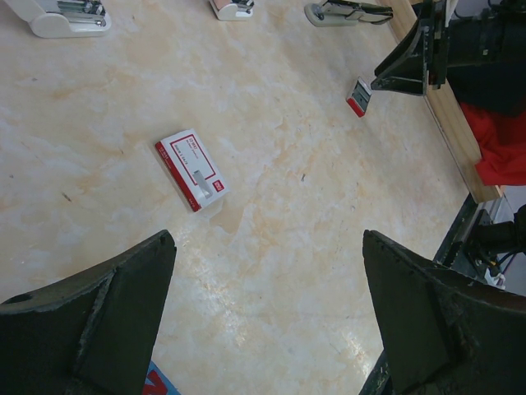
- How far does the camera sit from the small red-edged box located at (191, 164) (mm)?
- 284 millimetres
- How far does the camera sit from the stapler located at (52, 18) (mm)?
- 236 millimetres
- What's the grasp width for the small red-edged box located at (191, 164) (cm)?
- 4.0 centimetres
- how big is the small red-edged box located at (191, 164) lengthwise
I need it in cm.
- 6.8 centimetres
